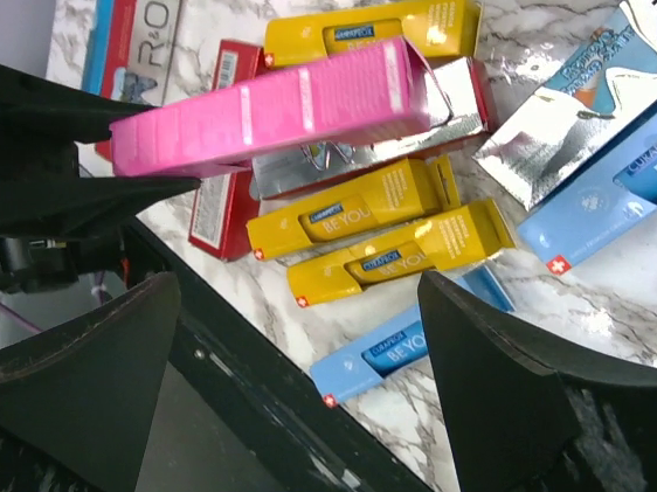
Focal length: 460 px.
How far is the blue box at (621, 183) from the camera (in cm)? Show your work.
Real span: about 3.8 cm
Opposite edges: (599, 158), (649, 215)
Apparent span = sqrt((649 - 599)^2 + (215 - 158)^2) = 76 px
Distance from the camera = focal length * real span / apparent span = 460 * 3.8 / 76 = 23.0 cm
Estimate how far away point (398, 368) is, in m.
0.346
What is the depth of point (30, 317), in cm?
74.9
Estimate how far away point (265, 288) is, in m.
0.443
